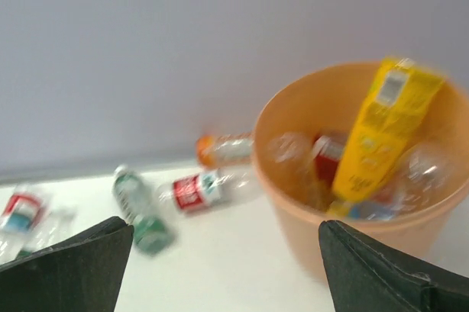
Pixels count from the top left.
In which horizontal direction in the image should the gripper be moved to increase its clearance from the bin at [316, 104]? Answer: left
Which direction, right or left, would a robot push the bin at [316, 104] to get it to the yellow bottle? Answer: right
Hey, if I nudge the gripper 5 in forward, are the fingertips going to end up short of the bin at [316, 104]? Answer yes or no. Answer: yes
